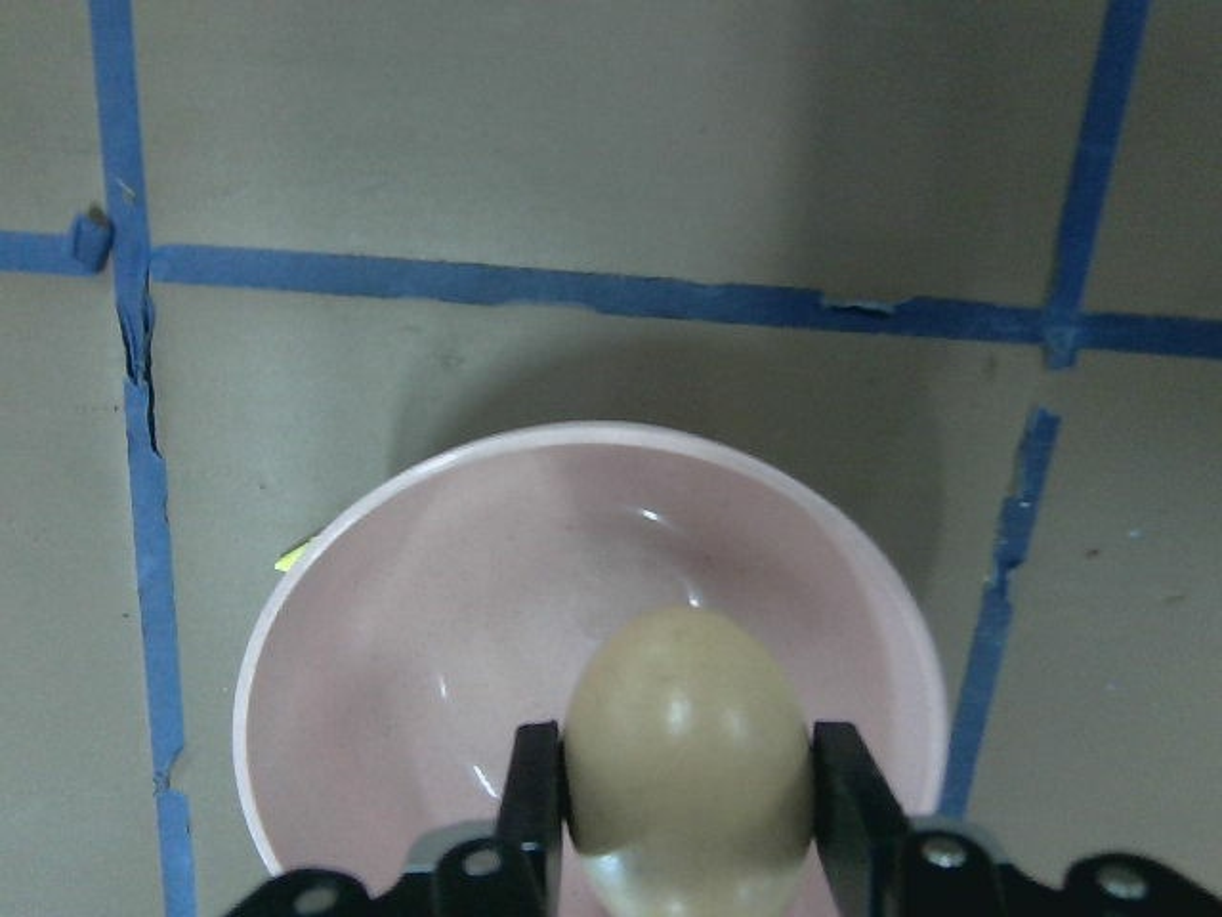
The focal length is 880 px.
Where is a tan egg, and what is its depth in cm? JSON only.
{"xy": [688, 757], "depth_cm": 13.3}
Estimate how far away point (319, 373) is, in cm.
25.2
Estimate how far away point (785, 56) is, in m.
0.229
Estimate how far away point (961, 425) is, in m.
0.253
